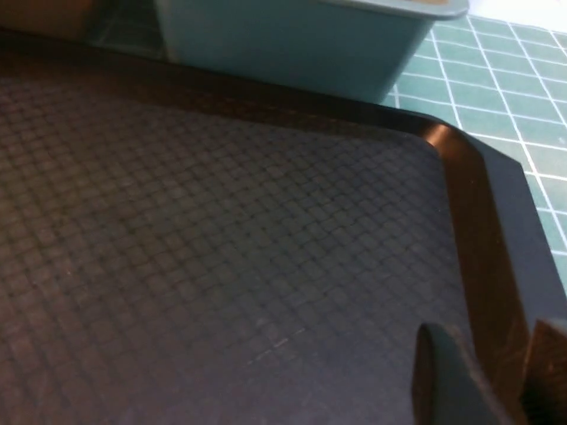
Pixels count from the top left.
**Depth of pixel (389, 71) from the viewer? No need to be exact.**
394 millimeters

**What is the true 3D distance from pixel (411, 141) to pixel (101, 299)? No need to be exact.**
245 millimeters

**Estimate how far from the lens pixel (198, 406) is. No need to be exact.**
222 millimeters

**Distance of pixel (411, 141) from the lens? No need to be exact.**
392 millimeters

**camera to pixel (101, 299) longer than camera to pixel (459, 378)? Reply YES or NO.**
YES

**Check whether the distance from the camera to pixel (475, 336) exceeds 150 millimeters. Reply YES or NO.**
YES

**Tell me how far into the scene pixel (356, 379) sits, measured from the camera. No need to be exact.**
242 millimeters

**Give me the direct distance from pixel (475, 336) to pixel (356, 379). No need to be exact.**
72 millimeters

